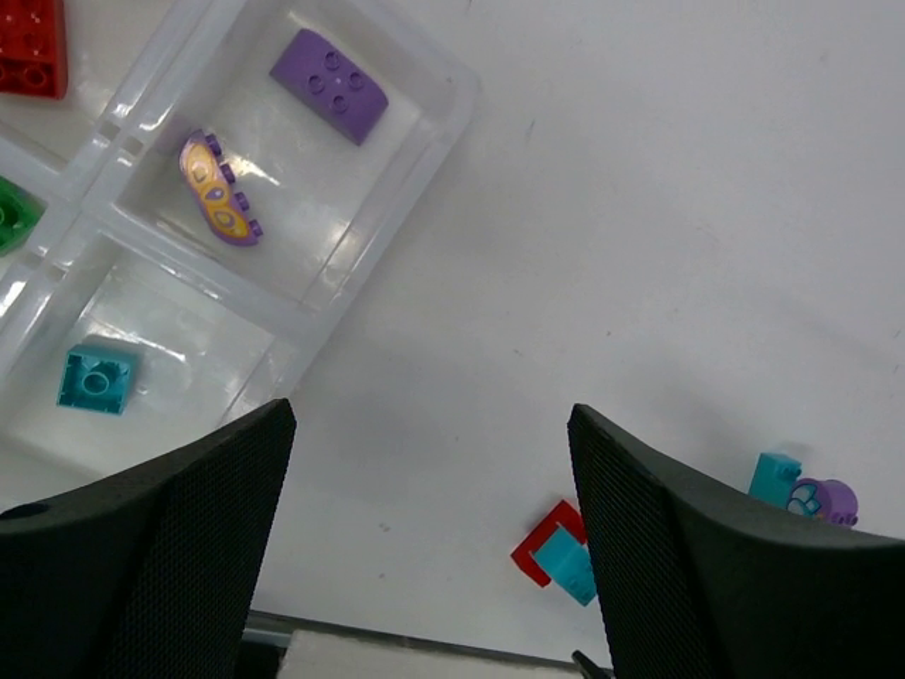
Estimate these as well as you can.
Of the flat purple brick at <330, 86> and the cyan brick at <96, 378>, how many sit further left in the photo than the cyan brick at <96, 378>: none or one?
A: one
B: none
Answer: B
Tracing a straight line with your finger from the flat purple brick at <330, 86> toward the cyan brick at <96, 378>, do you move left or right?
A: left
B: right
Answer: A
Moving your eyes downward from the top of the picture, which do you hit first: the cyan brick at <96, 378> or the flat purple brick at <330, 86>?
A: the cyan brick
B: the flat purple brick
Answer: B
